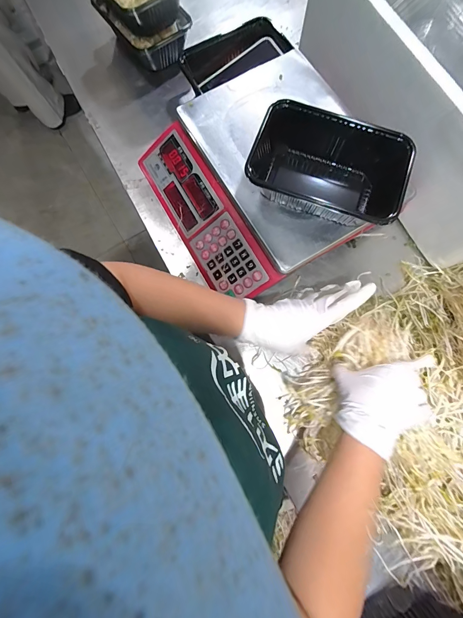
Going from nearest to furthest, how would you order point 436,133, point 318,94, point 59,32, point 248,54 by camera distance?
point 436,133 < point 318,94 < point 248,54 < point 59,32

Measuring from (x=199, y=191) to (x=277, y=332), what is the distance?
24.4 cm

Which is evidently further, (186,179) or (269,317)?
(186,179)

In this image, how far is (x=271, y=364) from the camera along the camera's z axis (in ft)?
1.576

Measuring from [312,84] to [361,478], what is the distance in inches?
20.11

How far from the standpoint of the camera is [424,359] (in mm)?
419

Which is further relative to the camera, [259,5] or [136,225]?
[136,225]

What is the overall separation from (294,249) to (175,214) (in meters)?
0.202

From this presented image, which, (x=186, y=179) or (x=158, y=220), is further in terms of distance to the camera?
(x=158, y=220)

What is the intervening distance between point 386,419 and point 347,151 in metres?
0.328

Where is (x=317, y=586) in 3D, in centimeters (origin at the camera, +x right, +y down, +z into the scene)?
(7.5, 23.6, 29.7)

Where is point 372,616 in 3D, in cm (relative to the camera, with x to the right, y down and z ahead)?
(17.8, 38.2, 43.5)

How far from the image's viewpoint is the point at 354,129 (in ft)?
1.190

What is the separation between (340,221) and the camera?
39.7cm

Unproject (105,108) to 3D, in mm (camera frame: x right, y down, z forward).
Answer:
(-239, -381, 559)

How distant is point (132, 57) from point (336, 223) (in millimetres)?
515

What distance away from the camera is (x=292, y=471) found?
1.574 ft

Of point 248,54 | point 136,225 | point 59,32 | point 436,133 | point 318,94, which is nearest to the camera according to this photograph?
point 436,133

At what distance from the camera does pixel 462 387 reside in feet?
1.461

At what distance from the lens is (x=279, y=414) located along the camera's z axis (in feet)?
1.538

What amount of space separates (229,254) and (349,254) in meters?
0.209

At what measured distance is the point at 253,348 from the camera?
19.11 inches

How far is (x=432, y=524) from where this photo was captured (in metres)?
0.432
